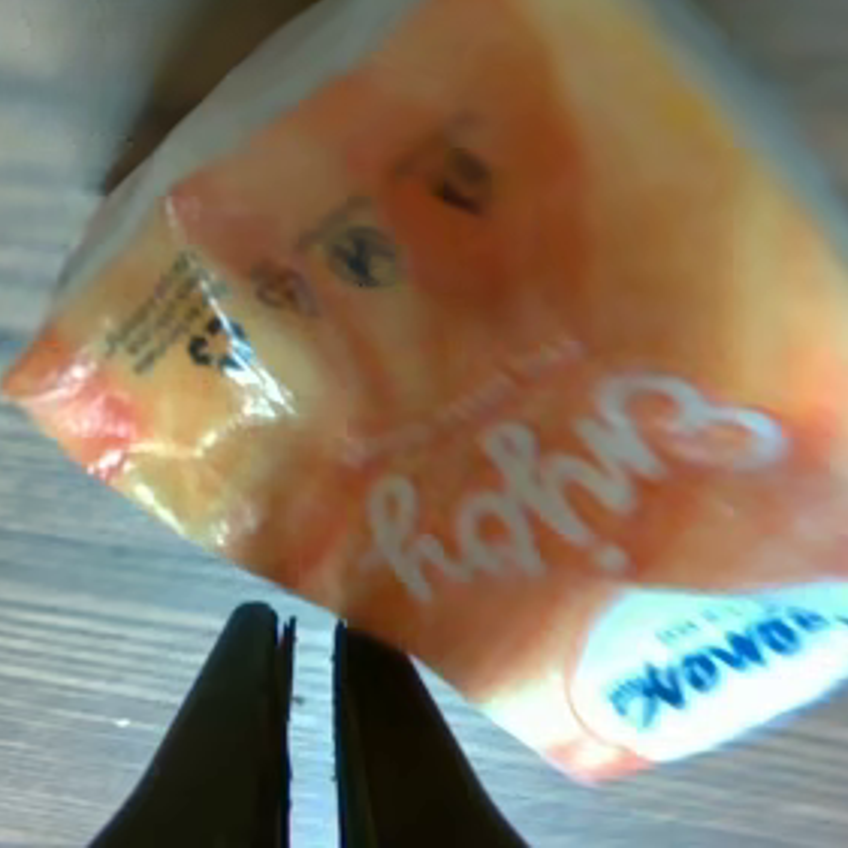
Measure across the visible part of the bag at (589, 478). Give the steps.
Actual span ≈ 7.4 cm
Endpoints: (236, 70), (787, 707)
Span in the image = √((787 − 236)² + (707 − 70)²) = 842 px
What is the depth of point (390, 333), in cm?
7.7
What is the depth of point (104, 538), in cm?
12.1
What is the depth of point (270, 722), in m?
0.069
